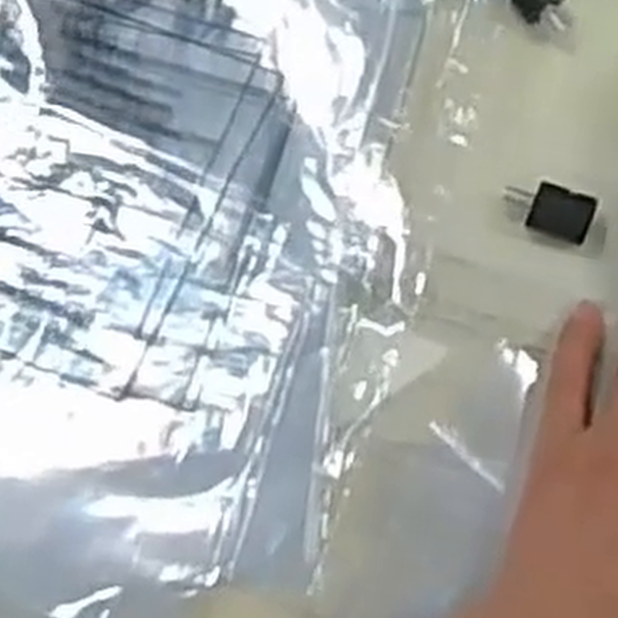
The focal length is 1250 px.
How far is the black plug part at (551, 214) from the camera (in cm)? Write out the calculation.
Edges: (504, 195), (593, 226)
Physical size ~ 3.6 cm
Size in pixels = sqrt((593 - 504)**2 + (226 - 195)**2) = 94 px
Depth = focal length * physical size / size in pixels = 1250 * 3.6 / 94 = 47.9 cm
